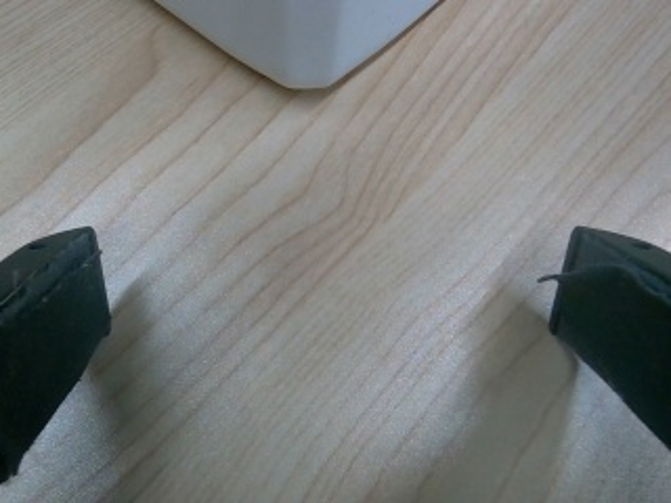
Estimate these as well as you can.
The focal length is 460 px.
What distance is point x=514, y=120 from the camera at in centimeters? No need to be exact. roughly 13 cm
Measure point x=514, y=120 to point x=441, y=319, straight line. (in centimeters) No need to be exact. roughly 6 cm
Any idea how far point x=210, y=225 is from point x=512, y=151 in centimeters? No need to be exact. roughly 8 cm
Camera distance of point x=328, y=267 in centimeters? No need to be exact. roughly 11 cm
